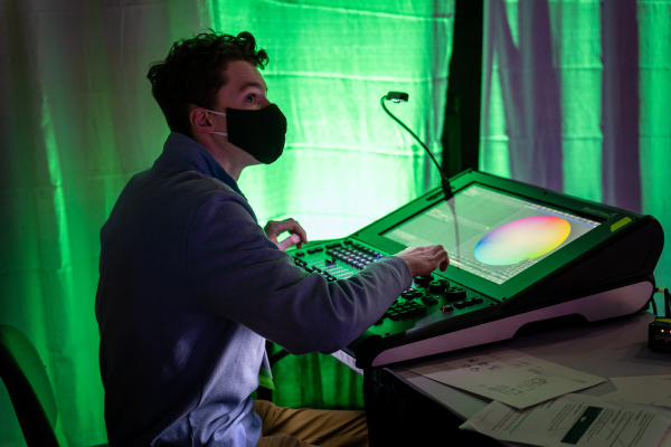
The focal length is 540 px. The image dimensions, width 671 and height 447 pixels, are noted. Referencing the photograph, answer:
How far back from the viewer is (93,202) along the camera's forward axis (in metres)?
1.73

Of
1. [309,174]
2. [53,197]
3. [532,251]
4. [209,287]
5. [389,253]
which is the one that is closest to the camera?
[209,287]

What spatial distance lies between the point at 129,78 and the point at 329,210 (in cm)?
80

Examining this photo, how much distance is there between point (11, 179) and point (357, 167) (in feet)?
3.64

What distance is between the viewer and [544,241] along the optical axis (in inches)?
47.1

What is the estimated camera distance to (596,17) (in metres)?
1.82

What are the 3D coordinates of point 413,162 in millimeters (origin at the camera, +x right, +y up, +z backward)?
(281, 221, -1963)

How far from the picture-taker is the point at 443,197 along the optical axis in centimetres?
154

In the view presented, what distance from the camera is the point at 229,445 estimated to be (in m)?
1.01

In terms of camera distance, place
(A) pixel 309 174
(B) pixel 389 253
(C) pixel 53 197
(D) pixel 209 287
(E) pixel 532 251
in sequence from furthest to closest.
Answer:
(A) pixel 309 174 → (C) pixel 53 197 → (B) pixel 389 253 → (E) pixel 532 251 → (D) pixel 209 287

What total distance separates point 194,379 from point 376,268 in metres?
0.39

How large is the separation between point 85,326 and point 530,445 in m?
1.51

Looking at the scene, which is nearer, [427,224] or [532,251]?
[532,251]

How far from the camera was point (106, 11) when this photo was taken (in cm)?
161

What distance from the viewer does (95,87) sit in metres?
1.67

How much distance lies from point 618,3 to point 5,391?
7.73 feet

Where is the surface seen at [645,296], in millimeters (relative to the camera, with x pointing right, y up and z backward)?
(683, -161, -1194)

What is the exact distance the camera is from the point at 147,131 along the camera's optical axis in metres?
1.73

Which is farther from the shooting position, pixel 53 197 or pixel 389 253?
pixel 53 197

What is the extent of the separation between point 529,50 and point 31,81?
1.59 meters

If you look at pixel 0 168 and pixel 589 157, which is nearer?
pixel 0 168

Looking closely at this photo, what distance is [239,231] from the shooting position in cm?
91

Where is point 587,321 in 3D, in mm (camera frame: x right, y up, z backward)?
(533, -207, -1147)
